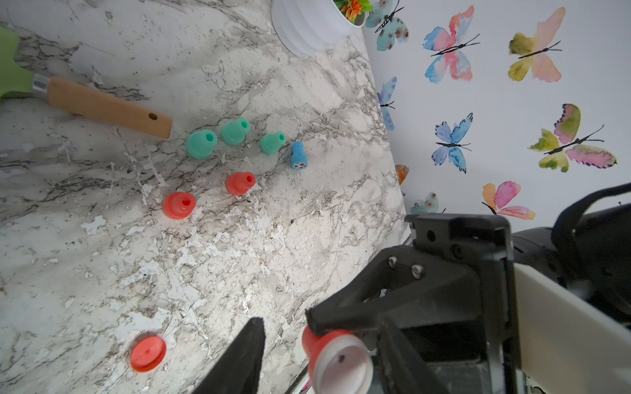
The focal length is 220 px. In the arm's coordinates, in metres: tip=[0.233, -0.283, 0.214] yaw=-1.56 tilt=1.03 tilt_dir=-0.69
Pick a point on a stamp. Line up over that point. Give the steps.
Stamp: pixel (336, 361)
Going straight down, the gripper lands at: (318, 325)
Offset right in the picture: about -0.001 m
Offset up in the picture: about -0.010 m
Picture right, in the arm's axes = (cos(yaw), sin(yaw)) = (cos(-1.56), sin(-1.56)) = (0.011, -1.000)
Picture up, in the arm's axes = (-sin(yaw), cos(yaw)) = (1.000, 0.011)
Move = offset right * picture right + offset up * picture up = -0.001 * (0.011, -1.000) + (-0.010) * (1.000, 0.011) = (-0.010, 0.001) m
New position = tip + move = (0.233, -0.283) + (-0.010, 0.001) = (0.223, -0.282) m
Length of the move = sqrt((-0.010)^2 + 0.001^2) = 0.010 m
Already lined up (within 0.02 m)? 0.010 < 0.02, so yes
